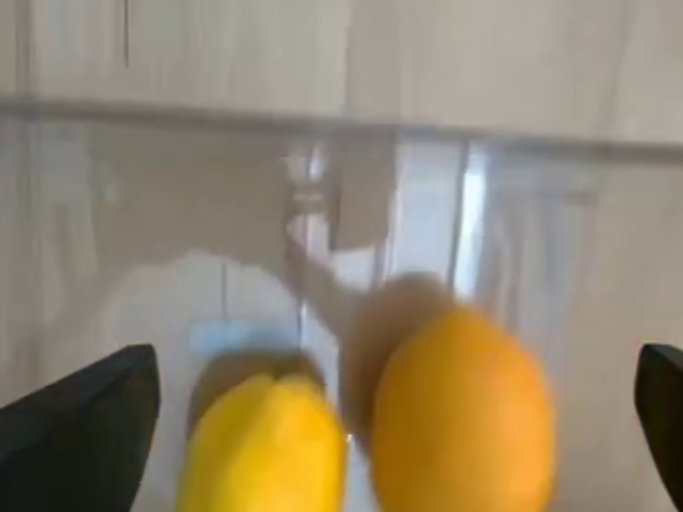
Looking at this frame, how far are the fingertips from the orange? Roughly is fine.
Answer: around 84 millimetres
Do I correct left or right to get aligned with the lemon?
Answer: left
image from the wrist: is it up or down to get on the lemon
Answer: down
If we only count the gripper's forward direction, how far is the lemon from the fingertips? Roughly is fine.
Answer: around 50 millimetres
